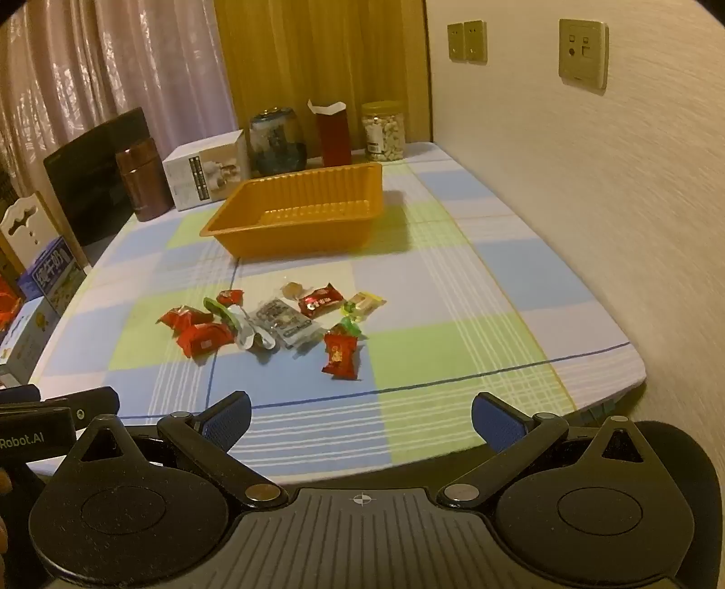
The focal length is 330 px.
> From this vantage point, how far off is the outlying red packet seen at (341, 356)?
Around 32.9 centimeters
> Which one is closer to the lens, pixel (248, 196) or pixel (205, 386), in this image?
Pixel (205, 386)
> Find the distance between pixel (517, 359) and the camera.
Around 31.9 centimeters
